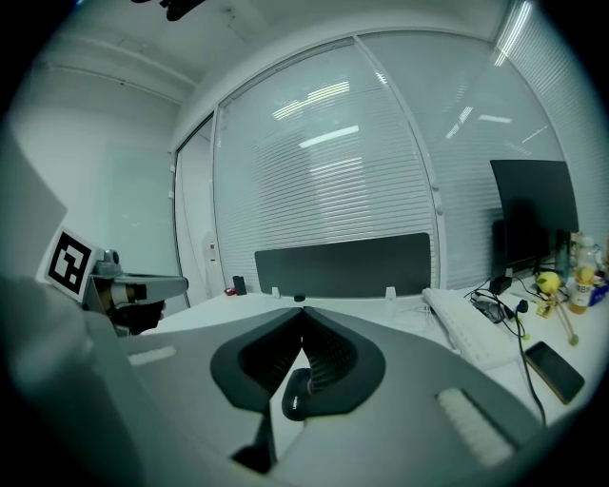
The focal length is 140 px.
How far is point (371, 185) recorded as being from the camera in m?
0.522

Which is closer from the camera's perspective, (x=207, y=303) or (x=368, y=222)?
(x=368, y=222)

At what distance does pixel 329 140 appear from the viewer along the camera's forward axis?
57.2cm

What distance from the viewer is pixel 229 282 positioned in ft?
2.965

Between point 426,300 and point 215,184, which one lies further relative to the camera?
point 215,184

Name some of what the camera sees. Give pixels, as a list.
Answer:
- mouse (297,394)

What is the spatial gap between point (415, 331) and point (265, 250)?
0.677 metres

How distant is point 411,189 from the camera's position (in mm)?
461

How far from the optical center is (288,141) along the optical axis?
0.655 metres

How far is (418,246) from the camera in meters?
0.437

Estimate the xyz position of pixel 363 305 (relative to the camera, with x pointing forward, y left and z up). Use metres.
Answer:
(0.493, -0.226, -0.254)

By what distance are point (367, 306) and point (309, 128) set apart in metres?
0.831

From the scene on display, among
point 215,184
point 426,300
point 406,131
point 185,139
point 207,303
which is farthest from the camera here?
point 185,139

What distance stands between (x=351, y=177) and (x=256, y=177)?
0.513m

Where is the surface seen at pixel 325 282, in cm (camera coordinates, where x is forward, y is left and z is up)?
(59.4, -9.2, -18.4)

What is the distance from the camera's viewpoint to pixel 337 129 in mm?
554

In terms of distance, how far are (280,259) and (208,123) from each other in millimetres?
1568

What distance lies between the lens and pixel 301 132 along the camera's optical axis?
624 millimetres
